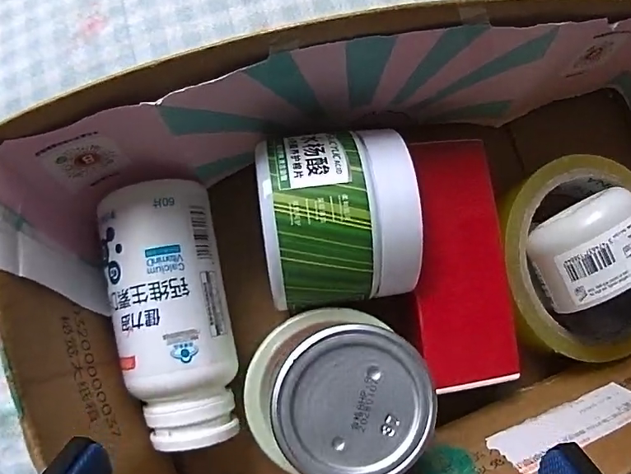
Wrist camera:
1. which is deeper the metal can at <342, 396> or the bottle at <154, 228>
bottle
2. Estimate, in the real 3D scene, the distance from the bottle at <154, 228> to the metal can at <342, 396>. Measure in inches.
3.7
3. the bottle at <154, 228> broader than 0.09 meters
nope
